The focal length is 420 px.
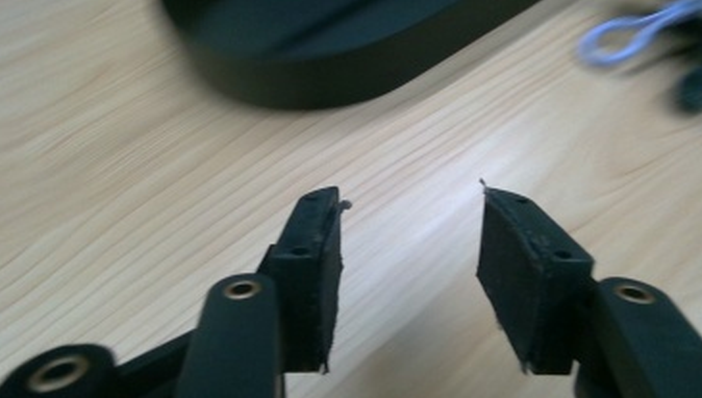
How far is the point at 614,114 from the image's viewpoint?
17.3cm

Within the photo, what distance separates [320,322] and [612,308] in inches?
1.91

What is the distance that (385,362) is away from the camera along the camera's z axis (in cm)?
12.7

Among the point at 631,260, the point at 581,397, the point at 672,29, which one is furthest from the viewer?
the point at 672,29

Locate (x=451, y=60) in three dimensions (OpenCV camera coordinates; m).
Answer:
(0.050, -0.069, 0.204)

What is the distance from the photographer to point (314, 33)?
225mm

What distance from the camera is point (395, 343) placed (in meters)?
0.13

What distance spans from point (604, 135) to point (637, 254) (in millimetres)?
55

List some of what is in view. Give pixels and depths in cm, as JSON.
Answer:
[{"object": "black oval tray", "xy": [349, 58], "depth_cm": 17.5}]

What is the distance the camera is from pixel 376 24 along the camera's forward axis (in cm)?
22.5

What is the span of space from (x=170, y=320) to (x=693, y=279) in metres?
0.17

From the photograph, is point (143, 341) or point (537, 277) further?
point (143, 341)

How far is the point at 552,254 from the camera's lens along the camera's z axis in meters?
0.07

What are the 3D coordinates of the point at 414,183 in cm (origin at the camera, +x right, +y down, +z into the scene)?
(2.5, -0.6, 16.4)

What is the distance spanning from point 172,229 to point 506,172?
0.436 ft

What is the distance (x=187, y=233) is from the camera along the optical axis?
0.16 metres

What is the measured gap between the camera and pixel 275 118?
19.4 centimetres

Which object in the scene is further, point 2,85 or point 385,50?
point 2,85
